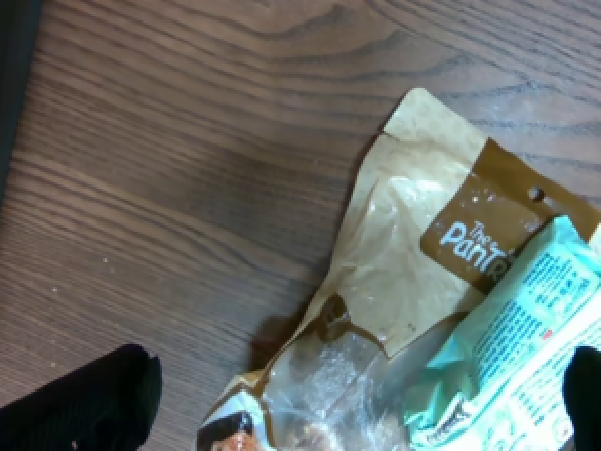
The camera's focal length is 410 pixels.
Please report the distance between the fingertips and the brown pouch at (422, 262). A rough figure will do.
About 10 cm from the brown pouch at (422, 262).
